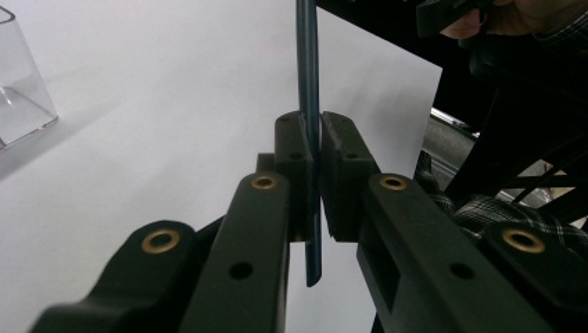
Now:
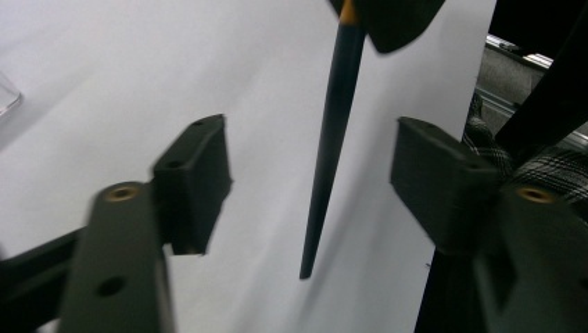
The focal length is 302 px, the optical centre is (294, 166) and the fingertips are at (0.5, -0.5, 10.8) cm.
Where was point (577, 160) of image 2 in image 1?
[498, 204]
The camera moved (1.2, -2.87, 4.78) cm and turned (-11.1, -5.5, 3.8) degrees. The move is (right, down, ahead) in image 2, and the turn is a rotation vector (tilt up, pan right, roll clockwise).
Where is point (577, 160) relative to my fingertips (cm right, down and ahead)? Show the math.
In image 1: (498, 204)
Lens distortion: small
Without the rotation = (498, 204) rotated by (11.1, 5.5, -3.8) degrees = (543, 130)
Shift in x = 543 - 577 = -34 px
Pixels from centre = 543 - 294 = 249 px
Depth = (focal length × move right - pixels from centre × move ahead) / shift = (302 × 1.2 - 249 × 4.78) / (-34) = (362.4 - 1190.22) / (-34) = -827.82 / (-34) = 24.3 cm
Right of the camera ≈ 23.0 cm
Down from the camera ≈ -0.5 cm
Offset = (right, down, depth) - fingertips = (23.0, -0.5, 24.3) - (0.5, -0.5, 10.8) = (22.5, 0.0, 13.5) cm
Is that point where the fingertips would close? no
